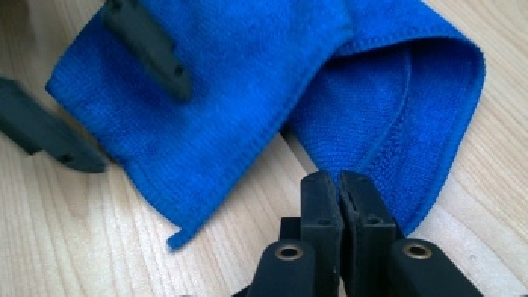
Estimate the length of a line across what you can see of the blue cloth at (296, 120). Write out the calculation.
Real span ~ 15.6 cm
Endpoints: (79, 120), (468, 120)
Span in pixels = 468 - 79 = 389 px
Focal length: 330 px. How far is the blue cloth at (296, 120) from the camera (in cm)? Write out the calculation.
Depth = focal length * real span / span in pixels = 330 * 15.6 / 389 = 13.2 cm
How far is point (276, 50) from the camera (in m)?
0.129
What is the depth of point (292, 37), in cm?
12.6
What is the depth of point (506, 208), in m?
0.126
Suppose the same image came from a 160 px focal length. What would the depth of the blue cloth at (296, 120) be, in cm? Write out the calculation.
Depth = focal length * real span / span in pixels = 160 * 15.6 / 389 = 6.4 cm
